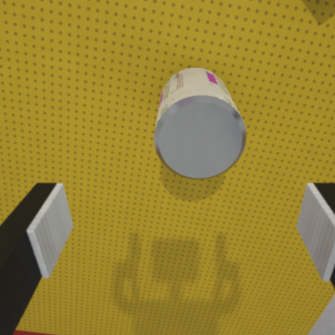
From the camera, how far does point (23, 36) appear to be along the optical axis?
0.30 meters

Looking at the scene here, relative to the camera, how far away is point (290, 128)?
1.130 feet

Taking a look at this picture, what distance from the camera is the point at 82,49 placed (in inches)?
12.17

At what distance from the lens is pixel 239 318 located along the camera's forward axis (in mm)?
521

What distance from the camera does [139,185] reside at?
39.1 centimetres

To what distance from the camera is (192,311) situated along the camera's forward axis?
51.4 cm

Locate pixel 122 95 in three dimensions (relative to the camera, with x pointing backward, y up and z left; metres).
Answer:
(-0.332, 0.080, 0.050)

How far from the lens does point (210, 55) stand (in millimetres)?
308

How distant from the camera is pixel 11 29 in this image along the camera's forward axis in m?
0.30

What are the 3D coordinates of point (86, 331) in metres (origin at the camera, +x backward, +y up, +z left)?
(-0.551, -0.295, 0.147)

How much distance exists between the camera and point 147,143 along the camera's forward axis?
361mm

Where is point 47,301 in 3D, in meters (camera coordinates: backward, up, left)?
(-0.513, -0.225, 0.202)
